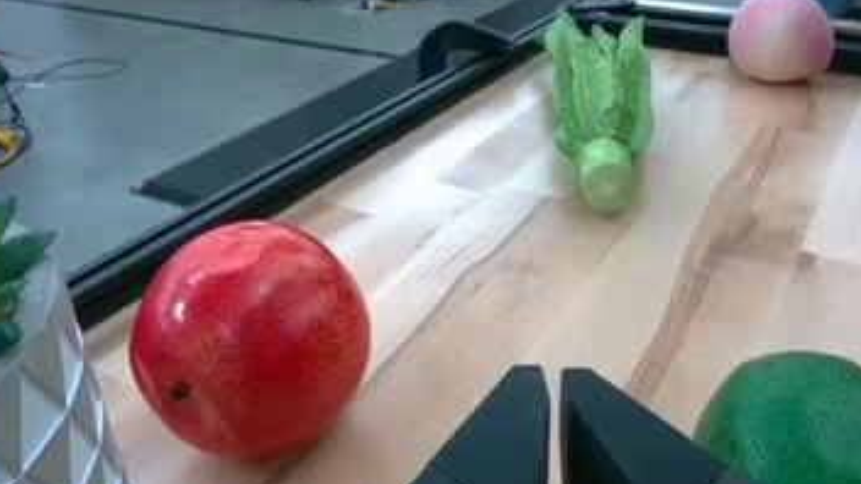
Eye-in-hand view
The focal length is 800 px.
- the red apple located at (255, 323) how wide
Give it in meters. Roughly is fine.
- 0.08 m.
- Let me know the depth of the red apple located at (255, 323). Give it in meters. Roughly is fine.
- 0.25 m.
